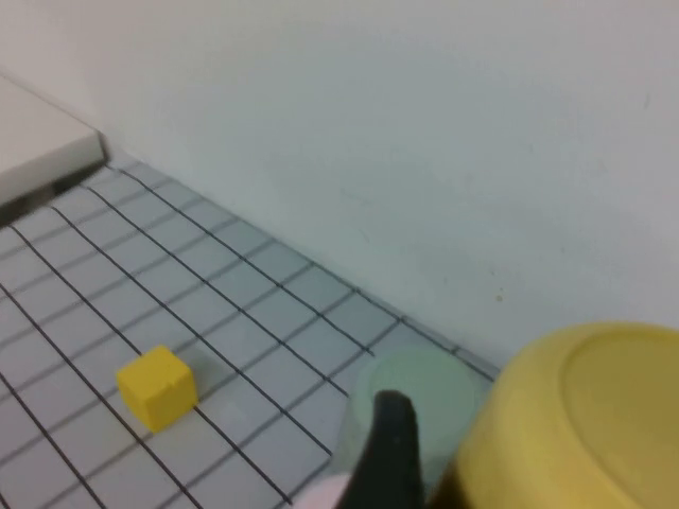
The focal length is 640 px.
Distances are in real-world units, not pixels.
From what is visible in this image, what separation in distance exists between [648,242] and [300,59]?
0.218 m

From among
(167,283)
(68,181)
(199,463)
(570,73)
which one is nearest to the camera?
(570,73)

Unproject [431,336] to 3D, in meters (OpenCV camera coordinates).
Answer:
(0.070, 0.052, 0.449)

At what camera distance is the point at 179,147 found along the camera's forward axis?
0.550 meters

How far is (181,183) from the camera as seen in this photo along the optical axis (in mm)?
583

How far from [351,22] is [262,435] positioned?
0.801ft

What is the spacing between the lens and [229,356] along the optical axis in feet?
1.436

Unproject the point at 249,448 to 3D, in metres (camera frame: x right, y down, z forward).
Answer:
(-0.049, 0.111, 0.385)

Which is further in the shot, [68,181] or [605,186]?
[68,181]

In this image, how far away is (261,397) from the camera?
0.413 meters

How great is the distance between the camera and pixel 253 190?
507mm

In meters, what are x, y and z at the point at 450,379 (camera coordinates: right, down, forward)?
(0.057, 0.056, 0.305)

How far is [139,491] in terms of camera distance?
36.7 centimetres

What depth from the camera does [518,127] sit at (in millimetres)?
308

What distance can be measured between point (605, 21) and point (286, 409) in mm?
278

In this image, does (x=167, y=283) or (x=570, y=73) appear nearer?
(x=570, y=73)

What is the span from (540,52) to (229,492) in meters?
0.278

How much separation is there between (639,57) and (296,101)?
8.40 inches

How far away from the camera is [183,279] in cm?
49.5

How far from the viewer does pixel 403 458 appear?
0.294ft

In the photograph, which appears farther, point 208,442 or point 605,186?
point 208,442

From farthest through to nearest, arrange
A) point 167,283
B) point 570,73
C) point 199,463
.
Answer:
point 167,283 > point 199,463 > point 570,73

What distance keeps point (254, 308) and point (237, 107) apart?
0.478 feet
